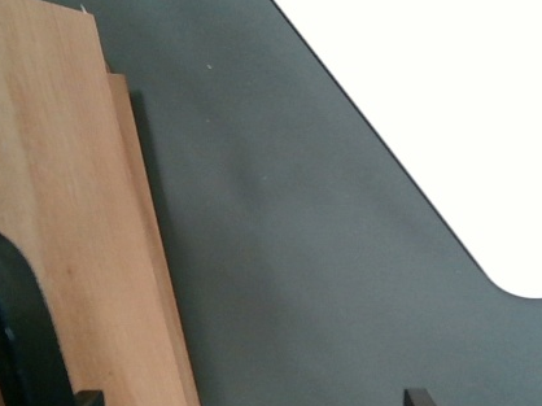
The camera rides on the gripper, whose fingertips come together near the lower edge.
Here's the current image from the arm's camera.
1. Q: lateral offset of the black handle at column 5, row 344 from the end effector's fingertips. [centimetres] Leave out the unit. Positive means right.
-4.3
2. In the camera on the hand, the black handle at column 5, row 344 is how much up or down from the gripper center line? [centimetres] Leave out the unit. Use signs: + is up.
3.8
